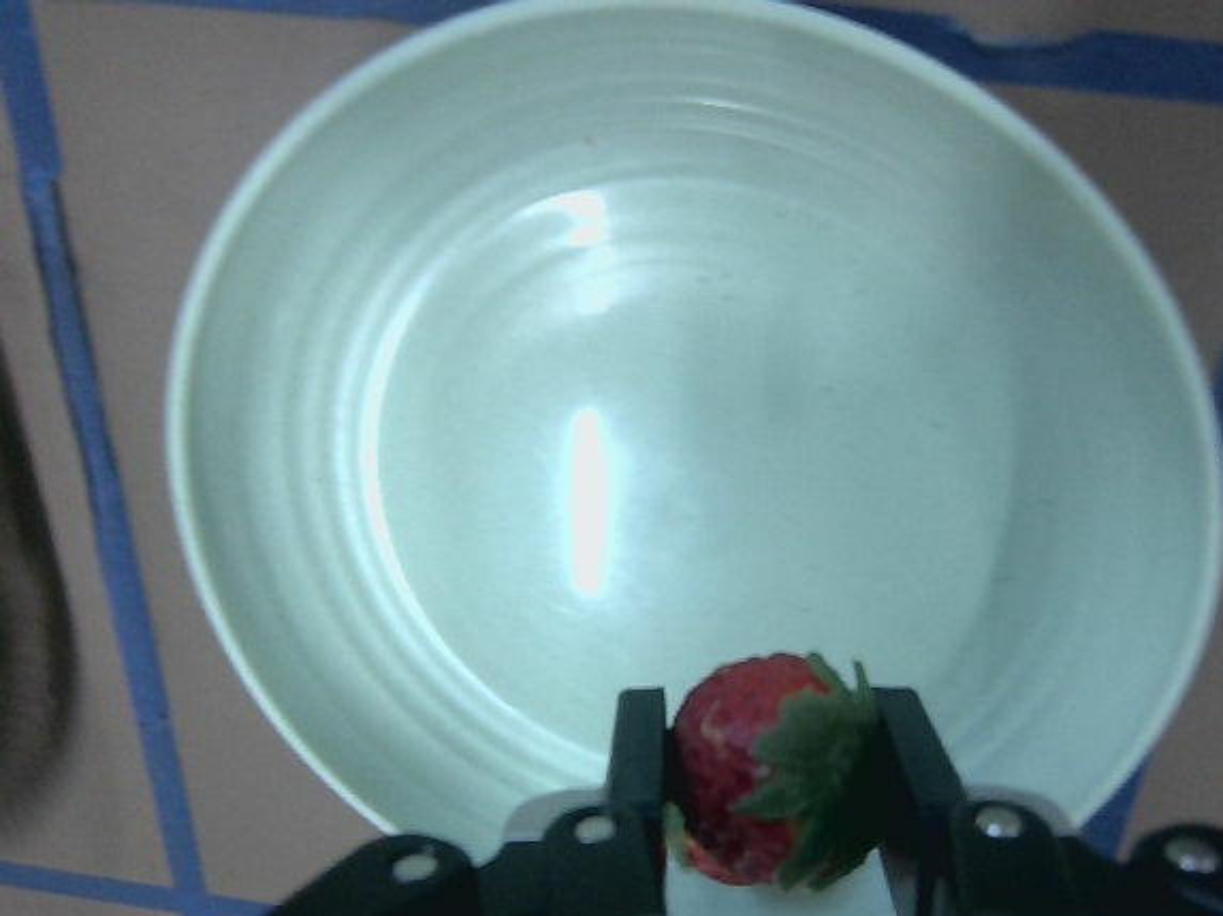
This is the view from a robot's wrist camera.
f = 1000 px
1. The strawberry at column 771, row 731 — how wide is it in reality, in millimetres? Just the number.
25
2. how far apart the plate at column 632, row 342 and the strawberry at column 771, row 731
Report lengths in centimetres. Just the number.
9.5
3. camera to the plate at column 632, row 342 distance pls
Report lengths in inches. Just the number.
7.8
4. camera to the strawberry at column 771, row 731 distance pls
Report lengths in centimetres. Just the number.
12.9
